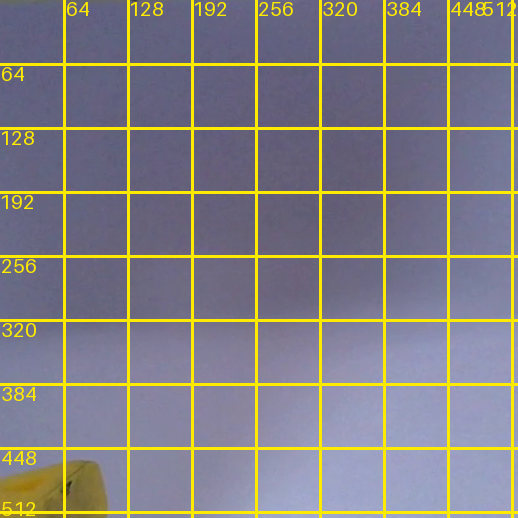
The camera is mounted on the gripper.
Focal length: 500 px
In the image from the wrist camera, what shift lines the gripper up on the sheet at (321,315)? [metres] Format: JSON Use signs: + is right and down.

{"right_m": 0.001, "down_m": -0.007}

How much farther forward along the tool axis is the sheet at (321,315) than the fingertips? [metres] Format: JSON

{"result_m": 0.042}

